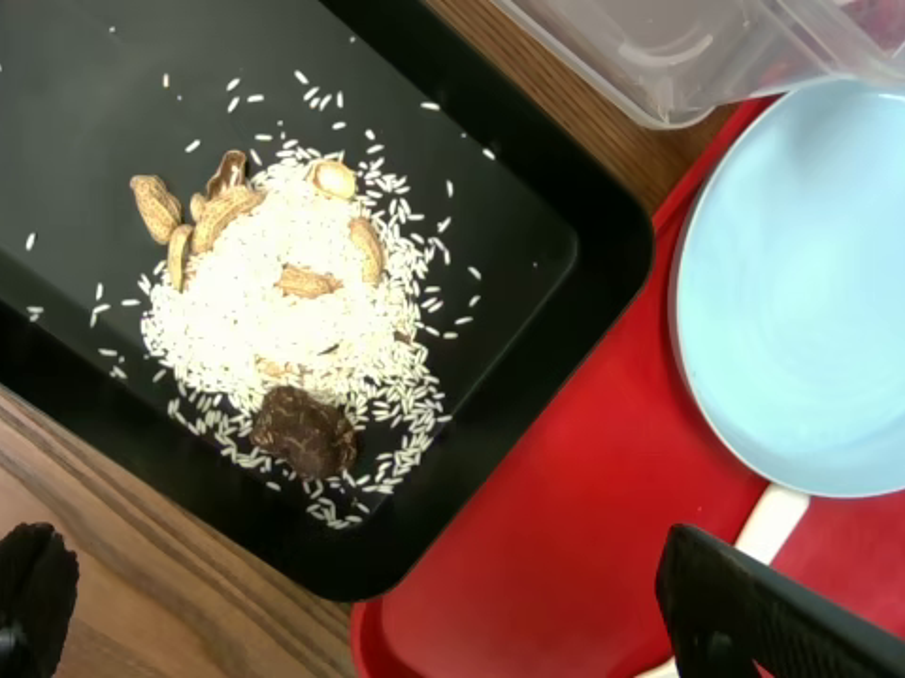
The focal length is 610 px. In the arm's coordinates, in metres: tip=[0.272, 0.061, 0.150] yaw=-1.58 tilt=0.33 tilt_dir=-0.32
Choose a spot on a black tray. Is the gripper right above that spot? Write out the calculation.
Black tray: at (551, 228)
Going straight down, the gripper lands at: (324, 371)
Offset right in the picture ≈ 0.094 m
Offset up in the picture ≈ 0.058 m
Picture right, in the arm's axes = (cos(yaw), sin(yaw)) = (cos(-1.58), sin(-1.58)) = (-0.009, -1.000)
Picture up, in the arm's axes = (-sin(yaw), cos(yaw)) = (1.000, -0.009)
Move = offset right · picture right + offset up · picture up = 0.094 · (-0.009, -1.000) + 0.058 · (1.000, -0.009) = (0.057, -0.095) m
Goal = tip + move = (0.272, 0.061) + (0.057, -0.095) = (0.329, -0.034) m
Distance to move = √(0.057² + (-0.095)²) = 0.111 m
Lined up (within 0.02 m)? 0.111 ≥ 0.02, so no
